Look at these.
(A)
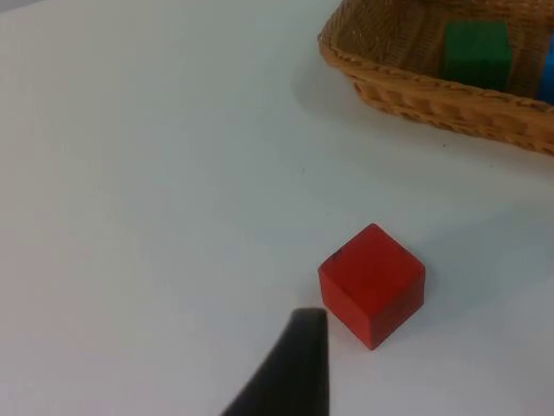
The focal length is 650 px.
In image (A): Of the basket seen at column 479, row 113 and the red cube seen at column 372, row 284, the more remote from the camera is the basket.
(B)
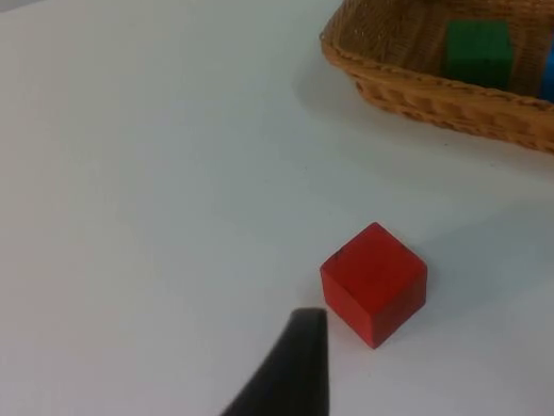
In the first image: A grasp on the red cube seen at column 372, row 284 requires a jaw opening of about 0.064 m.
